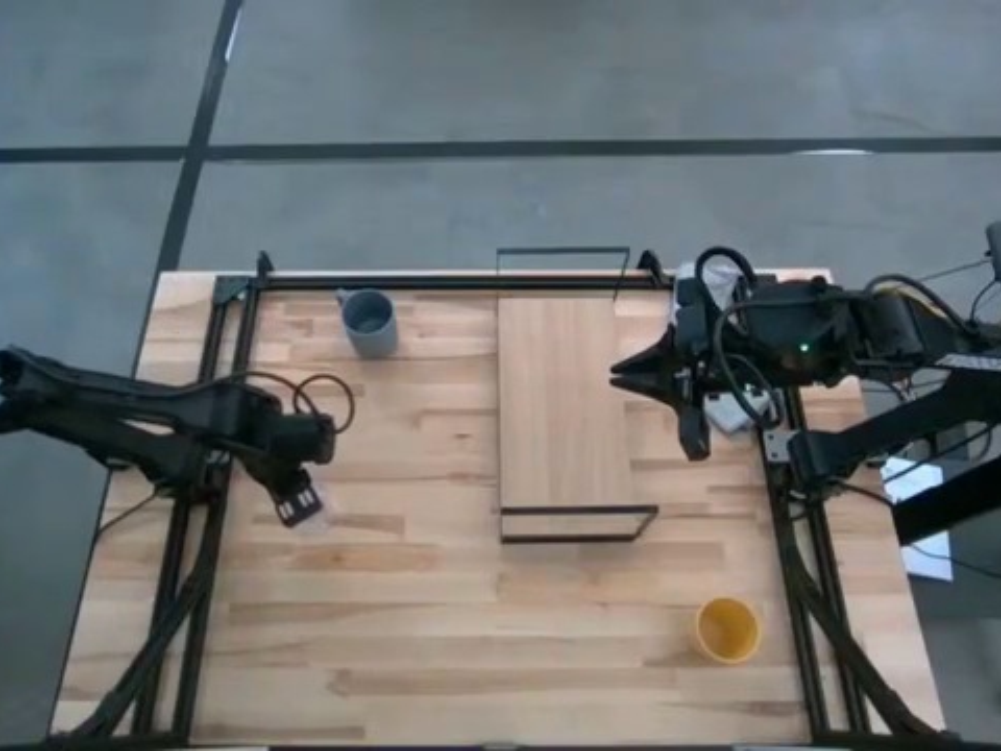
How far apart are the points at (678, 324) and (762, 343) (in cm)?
8.1
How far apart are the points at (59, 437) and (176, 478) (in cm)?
15.3
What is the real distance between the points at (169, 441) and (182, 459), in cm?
3.1
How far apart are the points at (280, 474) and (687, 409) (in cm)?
54.3
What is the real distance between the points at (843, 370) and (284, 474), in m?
0.68
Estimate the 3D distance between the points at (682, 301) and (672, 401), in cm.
10.5
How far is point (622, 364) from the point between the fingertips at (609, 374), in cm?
1.8
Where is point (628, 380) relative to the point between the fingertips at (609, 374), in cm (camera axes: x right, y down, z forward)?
1.4, 0.6, -2.4
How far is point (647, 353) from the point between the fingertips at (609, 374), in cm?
4.6
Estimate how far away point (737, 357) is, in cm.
61.1
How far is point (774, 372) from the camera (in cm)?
60.5
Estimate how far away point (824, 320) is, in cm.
52.3
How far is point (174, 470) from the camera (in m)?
0.88
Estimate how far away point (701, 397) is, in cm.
63.6
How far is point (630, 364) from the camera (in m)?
0.69
